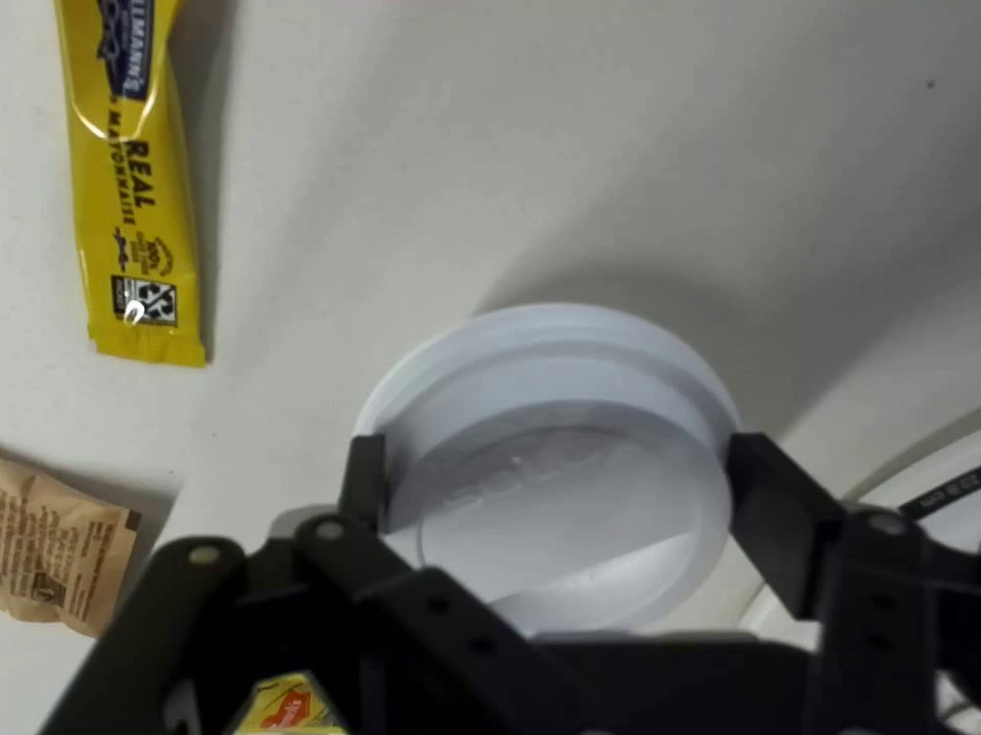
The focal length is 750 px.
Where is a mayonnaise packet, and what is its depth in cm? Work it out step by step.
Location: (136, 194)
Edge pixels: (71, 188), (189, 179)
Size in pixels = √((189 − 71)² + (188 − 179)²) = 118 px
Physical size ≈ 2.5 cm
Distance from the camera = focal length × physical size / size in pixels = 750 × 2.5 / 118 = 15.9 cm
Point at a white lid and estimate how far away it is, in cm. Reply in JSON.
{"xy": [580, 510], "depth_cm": 15.8}
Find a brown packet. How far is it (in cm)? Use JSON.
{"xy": [50, 542], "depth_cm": 21.4}
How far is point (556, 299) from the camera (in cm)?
18.6
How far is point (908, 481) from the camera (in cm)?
21.7
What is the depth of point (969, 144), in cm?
17.1
